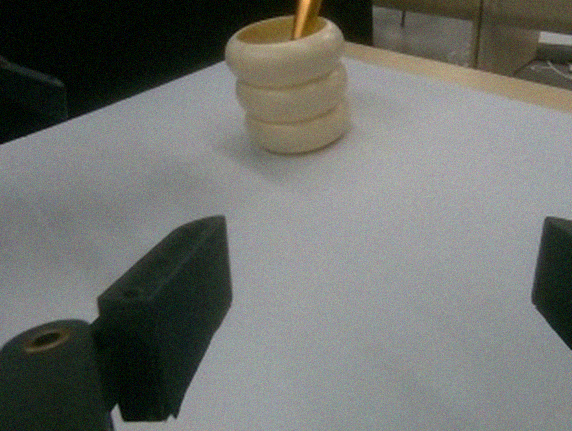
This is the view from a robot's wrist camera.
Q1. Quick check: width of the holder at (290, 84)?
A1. Approx. 0.095 m.

